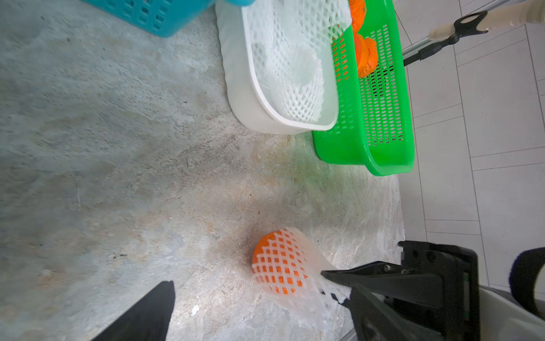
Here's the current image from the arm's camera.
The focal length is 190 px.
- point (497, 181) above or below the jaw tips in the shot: above
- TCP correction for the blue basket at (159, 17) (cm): left by 8.4, up by 12.8
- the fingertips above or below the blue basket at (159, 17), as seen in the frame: below
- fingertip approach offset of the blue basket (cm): 13.0
